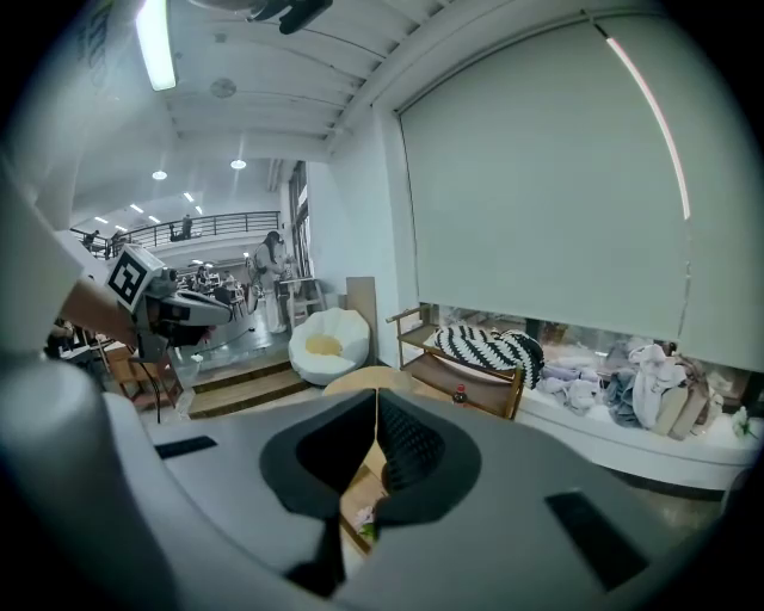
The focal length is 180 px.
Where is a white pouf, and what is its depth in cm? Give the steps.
Pixel: (343, 325)
Edges: (291, 364), (367, 323)
Apparent span = sqrt((367 - 291)**2 + (364 - 323)**2) = 86 px
Actual span ~ 86.4 cm
Distance = focal length * actual span / apparent span = 180 * 86.4 / 86 = 180.8 cm
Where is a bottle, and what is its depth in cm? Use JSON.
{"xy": [460, 397], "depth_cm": 63.3}
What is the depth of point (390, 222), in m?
1.382
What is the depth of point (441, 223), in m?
1.245
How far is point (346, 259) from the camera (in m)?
2.166
